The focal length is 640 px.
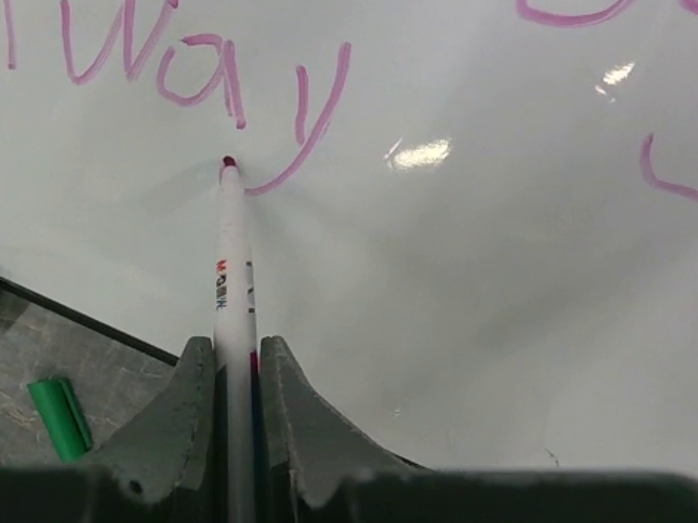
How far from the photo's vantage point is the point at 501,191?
0.18 meters

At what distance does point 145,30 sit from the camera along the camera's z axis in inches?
6.62

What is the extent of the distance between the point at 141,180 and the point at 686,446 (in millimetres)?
200

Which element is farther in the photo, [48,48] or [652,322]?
[652,322]

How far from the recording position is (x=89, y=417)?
0.26m

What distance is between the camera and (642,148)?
17.1cm

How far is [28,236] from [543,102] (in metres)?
0.17

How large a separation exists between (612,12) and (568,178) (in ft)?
0.14

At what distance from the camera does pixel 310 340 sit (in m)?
0.23

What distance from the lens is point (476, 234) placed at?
0.634ft

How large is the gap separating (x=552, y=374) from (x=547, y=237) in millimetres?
54

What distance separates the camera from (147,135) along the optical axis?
0.616 ft

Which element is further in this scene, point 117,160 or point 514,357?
point 514,357

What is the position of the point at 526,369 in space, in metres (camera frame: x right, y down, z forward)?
(0.057, 0.036, 0.222)

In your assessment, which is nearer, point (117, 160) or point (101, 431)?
point (117, 160)

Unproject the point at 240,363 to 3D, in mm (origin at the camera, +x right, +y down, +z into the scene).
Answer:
(-21, 20, 121)

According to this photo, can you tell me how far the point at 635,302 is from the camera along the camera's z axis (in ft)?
0.65

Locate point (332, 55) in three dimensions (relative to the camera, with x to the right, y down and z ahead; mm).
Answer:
(-5, -53, 166)

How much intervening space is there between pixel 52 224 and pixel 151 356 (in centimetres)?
8.0

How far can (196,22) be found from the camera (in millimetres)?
165

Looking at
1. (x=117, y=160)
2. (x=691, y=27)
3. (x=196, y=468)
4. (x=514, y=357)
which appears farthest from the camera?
(x=514, y=357)

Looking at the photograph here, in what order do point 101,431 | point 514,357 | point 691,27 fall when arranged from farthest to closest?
point 101,431 > point 514,357 > point 691,27

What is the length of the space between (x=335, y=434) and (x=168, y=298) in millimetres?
153
